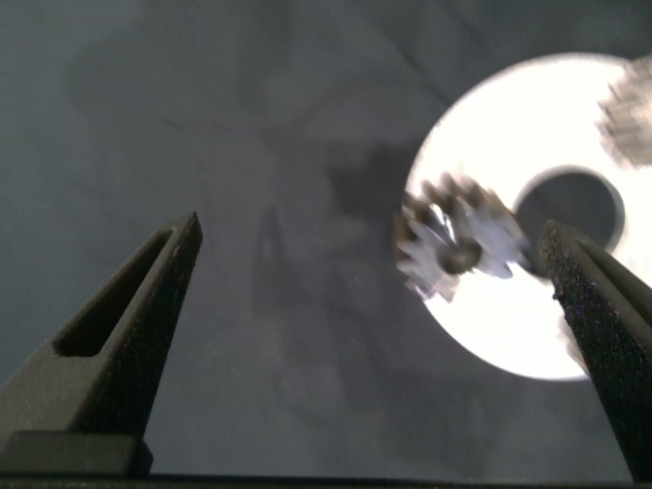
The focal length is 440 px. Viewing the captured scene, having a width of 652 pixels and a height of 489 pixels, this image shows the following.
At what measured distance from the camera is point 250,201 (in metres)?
0.199

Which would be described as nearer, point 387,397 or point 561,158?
point 561,158

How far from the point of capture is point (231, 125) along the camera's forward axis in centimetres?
19.4

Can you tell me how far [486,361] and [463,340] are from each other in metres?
0.018

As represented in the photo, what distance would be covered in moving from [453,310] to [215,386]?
4.73 inches

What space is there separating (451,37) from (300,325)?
0.464 ft

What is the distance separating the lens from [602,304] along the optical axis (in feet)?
0.301

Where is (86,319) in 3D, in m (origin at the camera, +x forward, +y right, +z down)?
(0.084, -0.046, 0.014)

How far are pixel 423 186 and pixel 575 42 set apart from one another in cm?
8.4

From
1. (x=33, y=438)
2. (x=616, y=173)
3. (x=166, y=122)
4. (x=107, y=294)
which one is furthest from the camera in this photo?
(x=166, y=122)

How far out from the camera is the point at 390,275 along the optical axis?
0.199m

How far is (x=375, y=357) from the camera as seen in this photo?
0.207m

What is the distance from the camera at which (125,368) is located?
0.080m

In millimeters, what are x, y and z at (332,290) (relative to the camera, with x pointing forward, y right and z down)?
(203, 3, 21)

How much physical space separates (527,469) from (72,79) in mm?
279

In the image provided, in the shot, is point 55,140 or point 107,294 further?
point 55,140

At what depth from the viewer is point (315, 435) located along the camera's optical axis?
0.217 metres

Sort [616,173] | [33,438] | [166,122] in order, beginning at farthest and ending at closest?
[166,122] > [616,173] > [33,438]

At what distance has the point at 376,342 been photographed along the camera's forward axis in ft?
0.674

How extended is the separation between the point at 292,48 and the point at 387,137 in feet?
0.181

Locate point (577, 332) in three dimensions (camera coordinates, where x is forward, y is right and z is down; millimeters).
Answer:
(104, 61, 21)

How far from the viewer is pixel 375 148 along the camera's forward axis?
0.623 feet

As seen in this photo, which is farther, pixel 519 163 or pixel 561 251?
pixel 519 163
